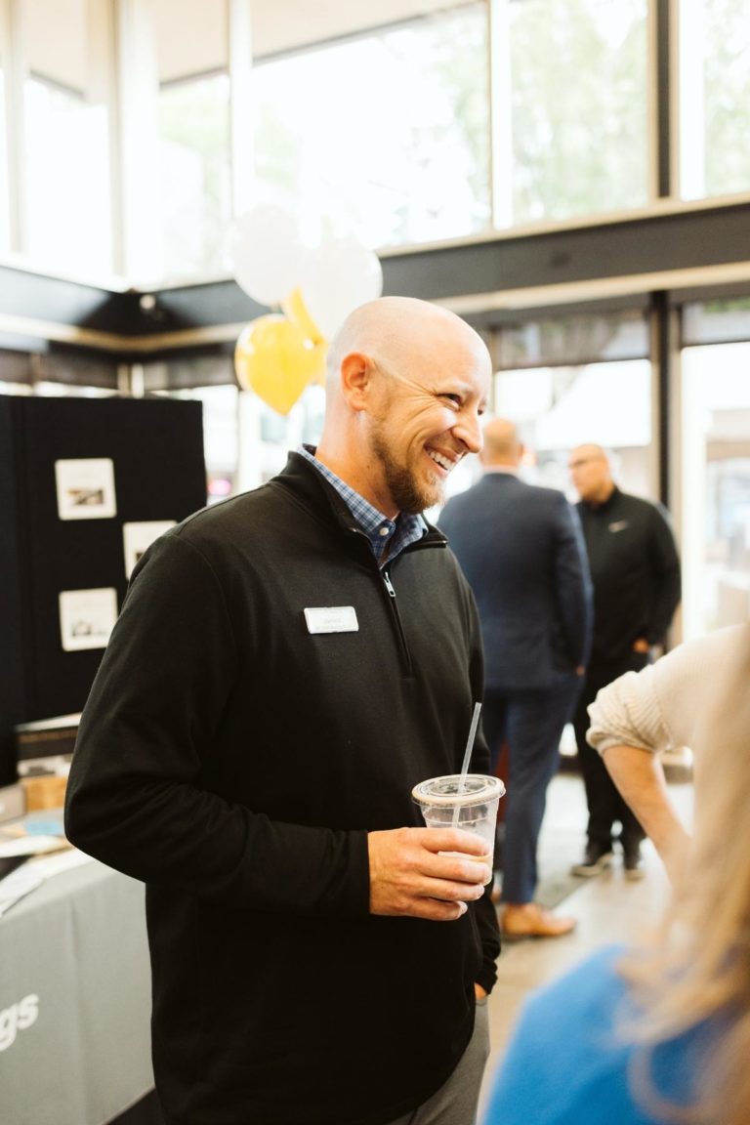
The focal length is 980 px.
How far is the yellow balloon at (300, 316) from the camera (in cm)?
488.3
